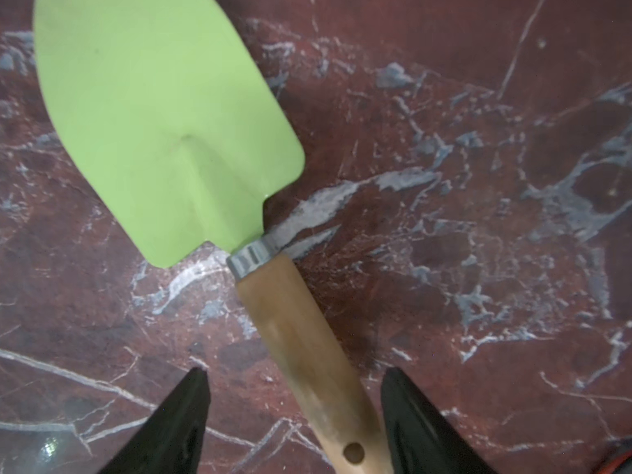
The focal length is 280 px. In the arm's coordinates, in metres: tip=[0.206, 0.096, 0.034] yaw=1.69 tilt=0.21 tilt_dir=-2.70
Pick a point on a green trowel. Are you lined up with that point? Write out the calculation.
Green trowel: at (176, 133)
Spot straight below the gripper: (295, 381)
Error right in the picture ≈ -0.045 m
Error up in the picture ≈ 0.077 m
Picture right, in the arm's axes = (cos(yaw), sin(yaw)) = (cos(1.69), sin(1.69)) = (-0.119, 0.993)
Picture up, in the arm's axes = (-sin(yaw), cos(yaw)) = (-0.993, -0.119)
Move = error right × picture right + error up × picture up = -0.045 × (-0.119, 0.993) + 0.077 × (-0.993, -0.119) = (-0.071, -0.054) m
Target = tip + move = (0.206, 0.096) + (-0.071, -0.054) = (0.135, 0.042) m
Distance to move = √((-0.071)² + (-0.054)²) = 0.089 m
Lined up (within 0.02 m)? 0.089 ≥ 0.02, so no
